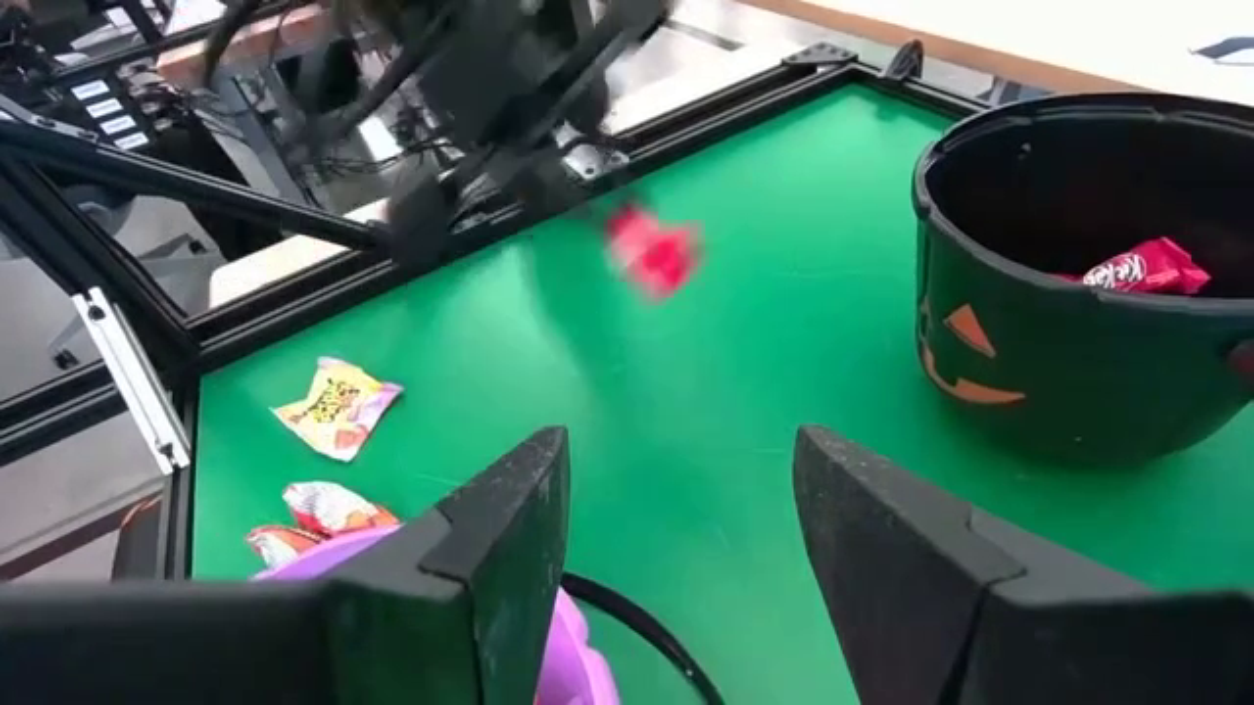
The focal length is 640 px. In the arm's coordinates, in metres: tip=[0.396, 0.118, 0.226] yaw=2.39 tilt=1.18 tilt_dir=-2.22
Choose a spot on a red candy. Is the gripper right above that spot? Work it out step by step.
Red candy: at (1151, 271)
Going straight down, the gripper lands: below the image
Error right in the image: about 0.238 m
Error up in the image: about 0.213 m
Image right, in the arm's axes = (cos(yaw), sin(yaw)) = (cos(2.39), sin(2.39)) = (-0.731, 0.683)
Image up, in the arm's axes = (-sin(yaw), cos(yaw)) = (-0.683, -0.731)
Move = error right * image right + error up * image up = 0.238 * (-0.731, 0.683) + 0.213 * (-0.683, -0.731) = (-0.319, 0.007) m
New position = tip + move = (0.396, 0.118) + (-0.319, 0.007) = (0.077, 0.125) m
Length of the move = sqrt((-0.319)^2 + 0.007^2) = 0.319 m
Lined up (within 0.02 m)? 0.319 >= 0.02, so no
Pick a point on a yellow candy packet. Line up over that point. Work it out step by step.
Yellow candy packet: at (334, 418)
Going straight down, the gripper lands: below the image
Error right in the image: about -0.290 m
Error up in the image: about 0.238 m
Image right, in the arm's axes = (cos(yaw), sin(yaw)) = (cos(2.39), sin(2.39)) = (-0.731, 0.683)
Image up, in the arm's axes = (-sin(yaw), cos(yaw)) = (-0.683, -0.731)
Move = error right * image right + error up * image up = -0.290 * (-0.731, 0.683) + 0.238 * (-0.683, -0.731) = (0.049, -0.372) m
New position = tip + move = (0.396, 0.118) + (0.049, -0.372) = (0.445, -0.254) m
Length of the move = sqrt(0.049^2 + (-0.372)^2) = 0.375 m
Already lined up (within 0.02 m)? 0.375 >= 0.02, so no
